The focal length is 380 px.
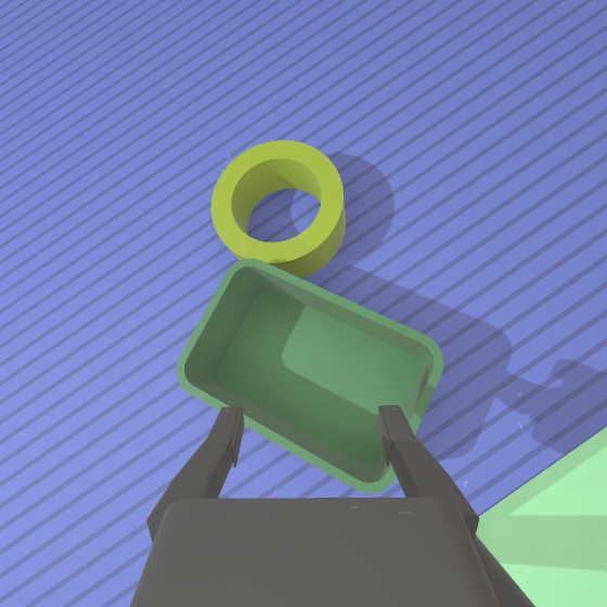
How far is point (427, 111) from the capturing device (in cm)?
36.4

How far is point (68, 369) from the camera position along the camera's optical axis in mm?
355

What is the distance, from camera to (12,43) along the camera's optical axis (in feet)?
1.544

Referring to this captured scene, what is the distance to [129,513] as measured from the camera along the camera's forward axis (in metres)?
0.316

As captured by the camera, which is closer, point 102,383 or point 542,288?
point 542,288

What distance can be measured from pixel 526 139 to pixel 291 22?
0.277 m

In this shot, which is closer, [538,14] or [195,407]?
[195,407]

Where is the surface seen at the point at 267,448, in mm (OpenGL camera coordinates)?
(-30, -119, -312)

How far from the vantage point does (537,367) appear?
29.6cm

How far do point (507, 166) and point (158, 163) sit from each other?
340 millimetres

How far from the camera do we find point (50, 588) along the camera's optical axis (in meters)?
0.311

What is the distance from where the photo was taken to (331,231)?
0.975ft

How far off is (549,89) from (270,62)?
27.5 cm

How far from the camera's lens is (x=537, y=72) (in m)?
0.357

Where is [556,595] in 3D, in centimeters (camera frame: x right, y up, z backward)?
(53.8, -62.0, -80.4)

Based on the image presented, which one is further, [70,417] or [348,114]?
[348,114]

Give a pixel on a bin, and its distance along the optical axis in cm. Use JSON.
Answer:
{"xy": [309, 370], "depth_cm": 31.9}

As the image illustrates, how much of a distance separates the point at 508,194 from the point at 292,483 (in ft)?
1.008
